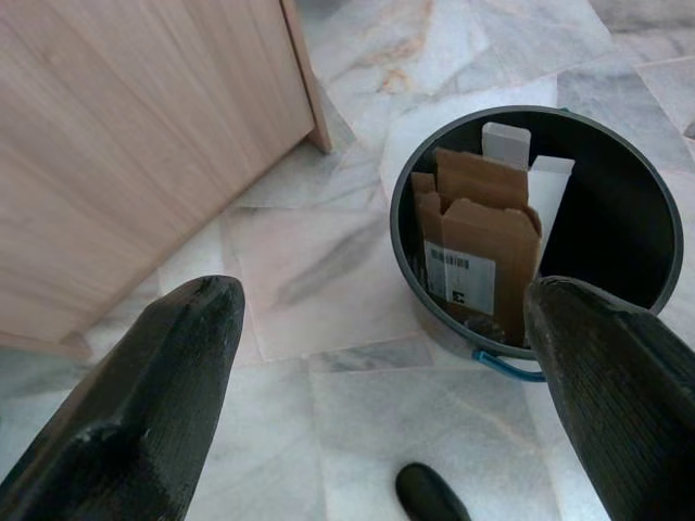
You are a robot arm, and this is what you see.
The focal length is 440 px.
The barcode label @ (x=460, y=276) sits 56.2 cm from the camera.
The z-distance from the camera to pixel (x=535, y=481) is 62.3 cm.
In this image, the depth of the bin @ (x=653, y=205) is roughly 47.3 cm.
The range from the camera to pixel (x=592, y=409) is 7.4 cm.
